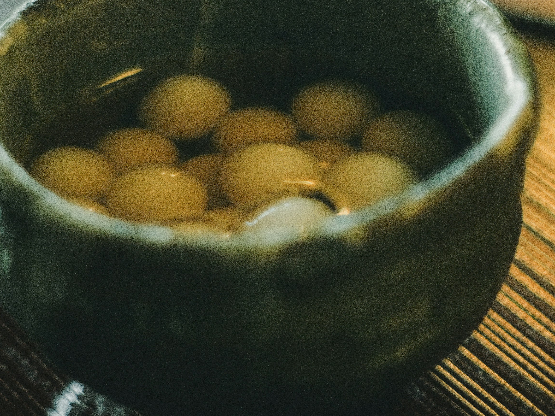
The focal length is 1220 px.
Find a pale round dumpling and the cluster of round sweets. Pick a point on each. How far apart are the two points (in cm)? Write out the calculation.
Pale round dumpling: at (156, 195), depth ≈ 25.9 cm
Cluster of round sweets: at (246, 159), depth ≈ 27.1 cm
Gap across the image ≈ 1.9 cm
Depth gap = 27.1 - 25.9 = 1.2 cm
Distance = √(gap across the image² + depth gap²) = √(1.9² + 1.2²) = 2.2 cm
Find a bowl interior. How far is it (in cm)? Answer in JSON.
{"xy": [245, 38], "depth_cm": 28.1}
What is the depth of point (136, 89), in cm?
27.9
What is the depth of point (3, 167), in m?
0.203
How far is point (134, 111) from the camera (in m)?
0.283
